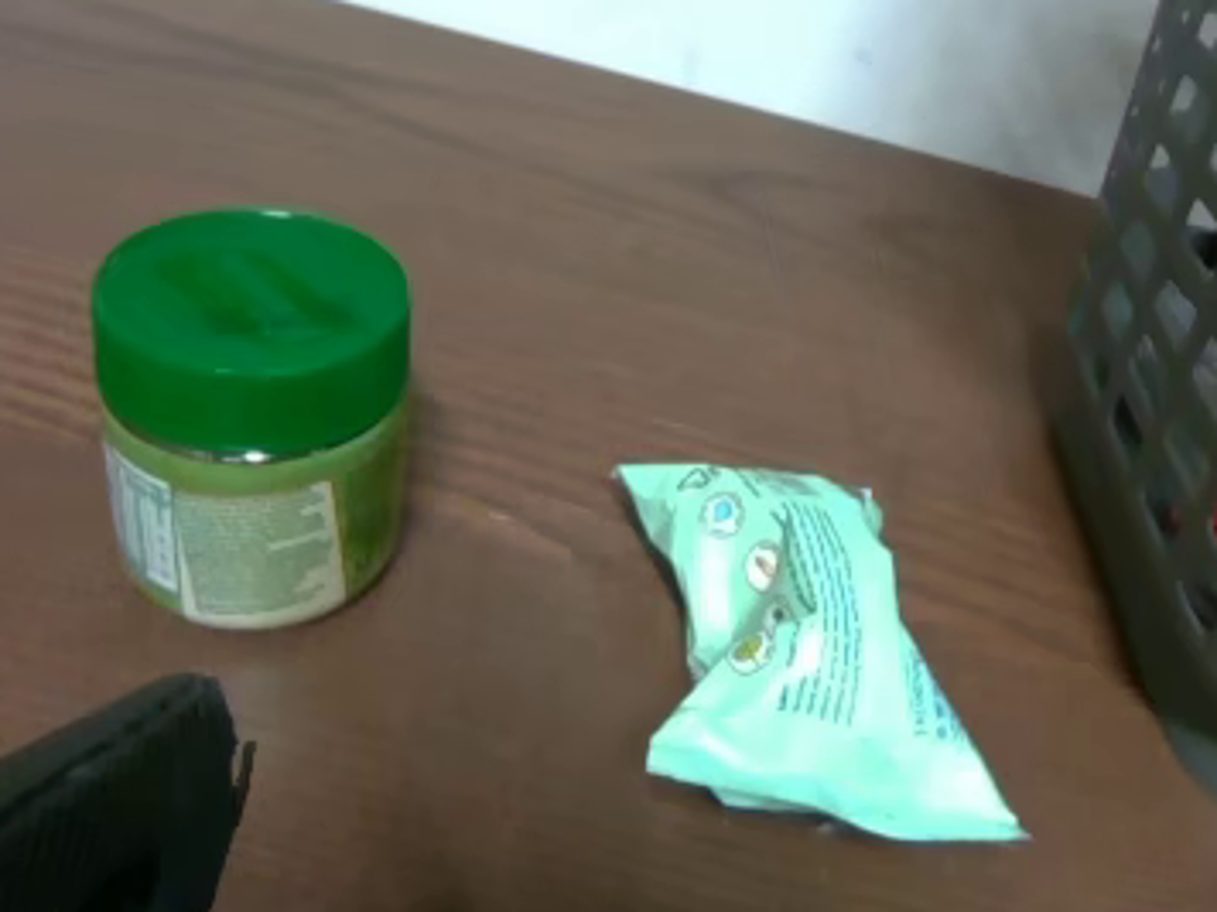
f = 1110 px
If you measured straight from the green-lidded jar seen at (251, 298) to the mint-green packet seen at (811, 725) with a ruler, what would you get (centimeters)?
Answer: Approximately 15.4 cm.
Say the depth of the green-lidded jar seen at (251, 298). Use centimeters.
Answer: Approximately 24.3 cm.
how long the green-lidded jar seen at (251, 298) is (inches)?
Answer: Approximately 3.9 in.
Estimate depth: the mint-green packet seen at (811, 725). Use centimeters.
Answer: Approximately 24.1 cm.
